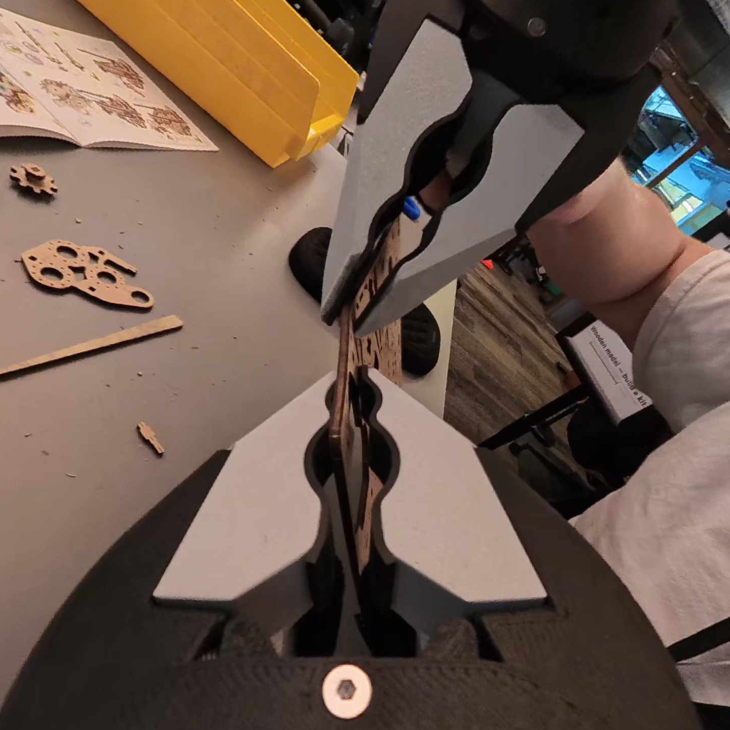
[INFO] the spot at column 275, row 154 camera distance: 48.6 cm
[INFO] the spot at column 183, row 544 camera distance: 7.0 cm
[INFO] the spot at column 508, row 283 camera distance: 409.9 cm
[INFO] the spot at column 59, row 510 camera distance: 16.1 cm
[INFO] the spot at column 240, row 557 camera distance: 6.7 cm
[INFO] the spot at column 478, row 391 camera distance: 220.9 cm
